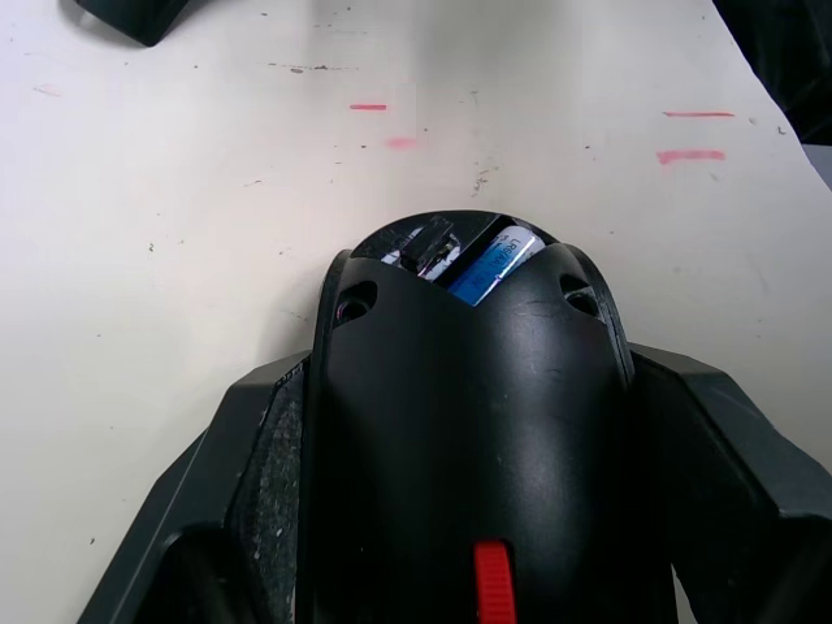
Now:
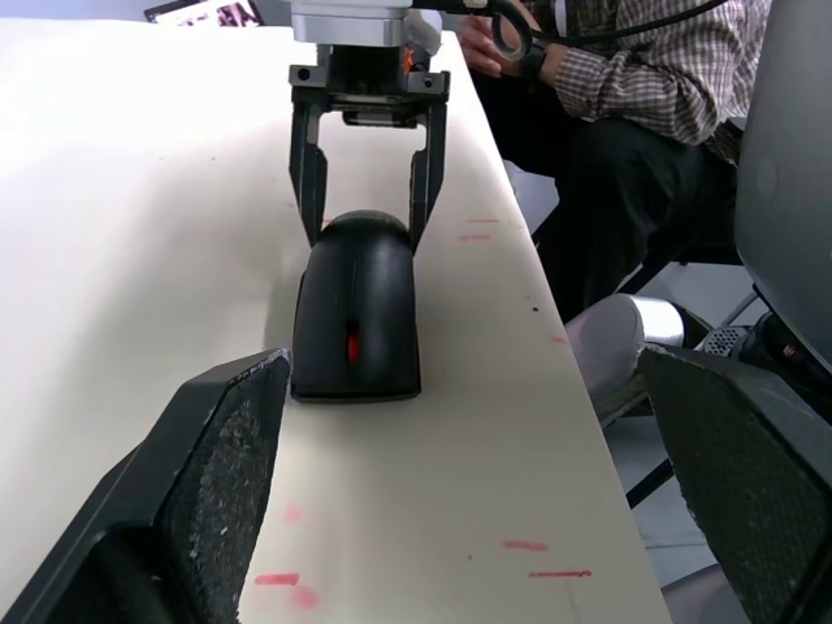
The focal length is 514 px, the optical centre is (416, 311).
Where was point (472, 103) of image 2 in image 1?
out of view
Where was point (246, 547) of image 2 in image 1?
on the gripper
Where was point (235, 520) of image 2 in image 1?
on the gripper
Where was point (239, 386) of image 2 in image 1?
on the gripper
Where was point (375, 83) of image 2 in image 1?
out of view
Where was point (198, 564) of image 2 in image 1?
on the gripper
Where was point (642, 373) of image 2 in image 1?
on the gripper
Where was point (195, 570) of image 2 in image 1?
on the gripper
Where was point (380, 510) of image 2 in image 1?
out of view
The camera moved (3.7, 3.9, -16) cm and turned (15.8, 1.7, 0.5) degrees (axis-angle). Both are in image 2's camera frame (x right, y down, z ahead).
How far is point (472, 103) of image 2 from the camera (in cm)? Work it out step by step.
Same point in image 1: out of view, so can't triangulate
Depth ≈ 51.4 cm
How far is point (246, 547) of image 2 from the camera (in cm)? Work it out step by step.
Same point in image 1: it moves with the camera, so can't triangulate
Depth ≈ 7.6 cm
